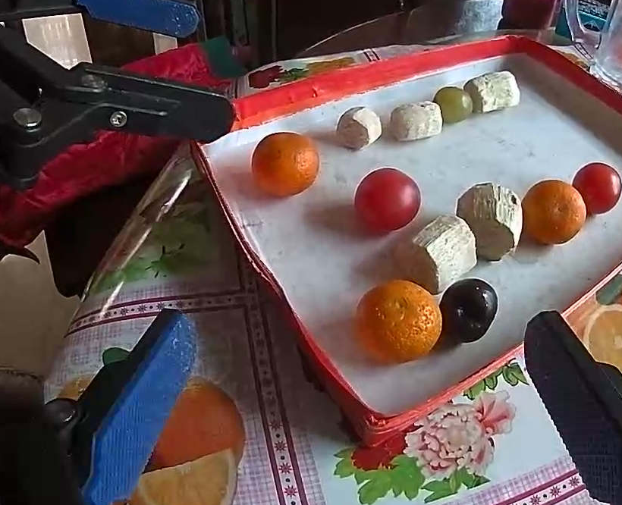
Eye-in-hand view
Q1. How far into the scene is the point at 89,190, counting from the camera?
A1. 22.9 inches

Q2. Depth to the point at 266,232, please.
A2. 9.4 inches

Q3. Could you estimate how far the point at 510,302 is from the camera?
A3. 8.3 inches

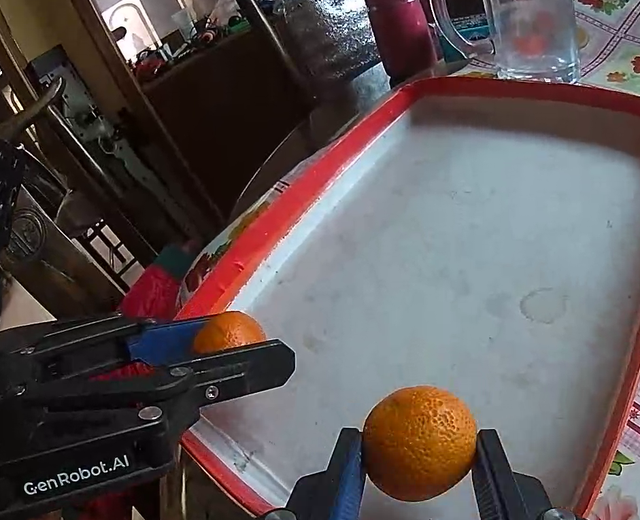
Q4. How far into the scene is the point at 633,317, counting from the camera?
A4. 5.3 inches

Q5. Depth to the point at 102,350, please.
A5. 6.6 inches

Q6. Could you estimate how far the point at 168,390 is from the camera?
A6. 4.8 inches

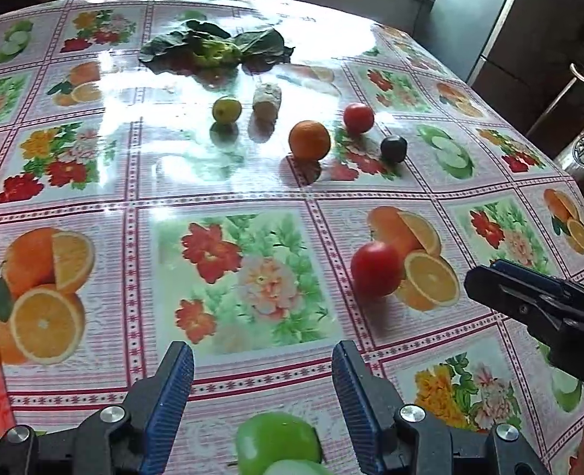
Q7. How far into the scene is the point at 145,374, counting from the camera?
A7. 5.5 inches

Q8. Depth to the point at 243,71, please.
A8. 13.7 inches

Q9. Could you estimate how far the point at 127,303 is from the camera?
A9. 6.3 inches

